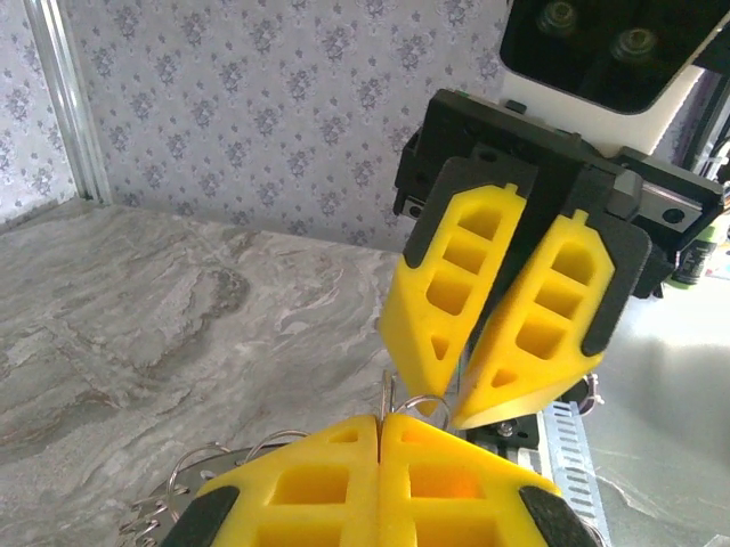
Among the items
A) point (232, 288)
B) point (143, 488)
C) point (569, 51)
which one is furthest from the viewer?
point (232, 288)

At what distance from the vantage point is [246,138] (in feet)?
2.547

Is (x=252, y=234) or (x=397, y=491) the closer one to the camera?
(x=397, y=491)

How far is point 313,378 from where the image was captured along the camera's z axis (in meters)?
0.484

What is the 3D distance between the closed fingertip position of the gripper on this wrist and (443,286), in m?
0.047

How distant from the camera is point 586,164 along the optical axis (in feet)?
0.433

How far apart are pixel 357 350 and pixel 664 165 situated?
0.422 metres

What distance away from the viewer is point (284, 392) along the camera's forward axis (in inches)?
18.28

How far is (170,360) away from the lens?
0.489 meters

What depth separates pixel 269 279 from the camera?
25.07 inches

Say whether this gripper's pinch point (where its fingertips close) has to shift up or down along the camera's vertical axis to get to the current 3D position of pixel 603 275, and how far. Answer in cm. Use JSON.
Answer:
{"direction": "up", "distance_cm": 3.5}

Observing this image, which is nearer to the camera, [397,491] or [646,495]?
[397,491]

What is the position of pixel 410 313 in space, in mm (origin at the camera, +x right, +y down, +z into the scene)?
(10, 10, 117)

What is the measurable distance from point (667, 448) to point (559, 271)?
1.427 feet

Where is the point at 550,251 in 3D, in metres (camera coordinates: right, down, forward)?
(0.049, -0.006, 0.121)

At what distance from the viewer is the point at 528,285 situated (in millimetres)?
118

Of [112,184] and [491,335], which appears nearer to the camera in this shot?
[491,335]

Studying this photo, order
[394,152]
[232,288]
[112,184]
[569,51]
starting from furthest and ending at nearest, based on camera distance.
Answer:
[112,184] > [394,152] > [232,288] > [569,51]

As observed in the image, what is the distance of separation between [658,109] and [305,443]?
0.431 feet

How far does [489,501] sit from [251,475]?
0.035 metres

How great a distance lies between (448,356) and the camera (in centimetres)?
11.3

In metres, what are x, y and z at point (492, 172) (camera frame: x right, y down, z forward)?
(0.036, -0.030, 0.133)

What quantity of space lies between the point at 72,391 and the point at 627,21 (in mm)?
522

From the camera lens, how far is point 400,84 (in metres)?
0.682

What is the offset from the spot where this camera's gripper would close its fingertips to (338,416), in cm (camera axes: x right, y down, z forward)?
(-3.3, 10.6, 35.1)

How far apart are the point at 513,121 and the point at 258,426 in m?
0.377

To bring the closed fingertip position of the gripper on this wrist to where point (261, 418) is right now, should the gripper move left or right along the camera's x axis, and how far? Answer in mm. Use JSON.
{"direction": "left", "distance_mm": 107}
